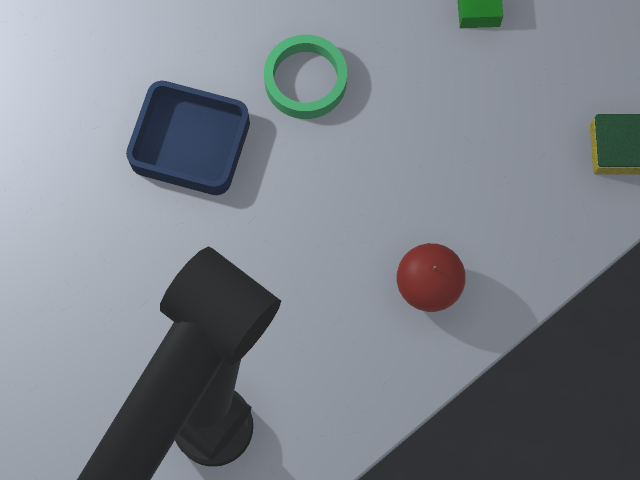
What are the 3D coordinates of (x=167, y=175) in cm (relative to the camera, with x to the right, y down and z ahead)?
(-17.3, -7.3, 131.4)

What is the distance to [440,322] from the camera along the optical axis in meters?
1.295

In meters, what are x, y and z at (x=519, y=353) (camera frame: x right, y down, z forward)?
(0.326, 0.186, 1.893)

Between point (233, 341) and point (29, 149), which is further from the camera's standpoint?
point (29, 149)

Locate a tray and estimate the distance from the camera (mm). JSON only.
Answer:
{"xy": [188, 137], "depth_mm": 1354}

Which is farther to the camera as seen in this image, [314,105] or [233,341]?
[314,105]

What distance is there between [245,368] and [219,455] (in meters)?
0.107

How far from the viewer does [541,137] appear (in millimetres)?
1357

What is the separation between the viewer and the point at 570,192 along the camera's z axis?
1.338m

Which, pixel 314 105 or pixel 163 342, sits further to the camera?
pixel 314 105

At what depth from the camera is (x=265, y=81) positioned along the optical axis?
1.351 metres

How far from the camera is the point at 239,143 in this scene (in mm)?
1324

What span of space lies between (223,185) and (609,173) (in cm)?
44.5

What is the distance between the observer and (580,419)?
186.3 centimetres

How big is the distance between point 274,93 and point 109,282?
0.289m

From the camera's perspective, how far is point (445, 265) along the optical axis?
1.243 m

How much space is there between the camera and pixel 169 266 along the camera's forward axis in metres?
1.313

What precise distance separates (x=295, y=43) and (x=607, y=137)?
0.378m
